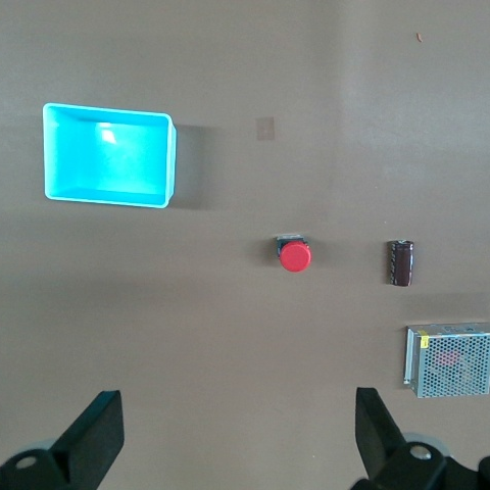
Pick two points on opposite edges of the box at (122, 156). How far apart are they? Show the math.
Real size ≈ 15.1 cm
Endpoints: (44, 150), (175, 161)
Size in pixels = √((175 − 44)² + (161 − 150)²) = 131 px
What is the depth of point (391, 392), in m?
0.616
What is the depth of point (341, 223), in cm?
55.9
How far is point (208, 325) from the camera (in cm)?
58.0
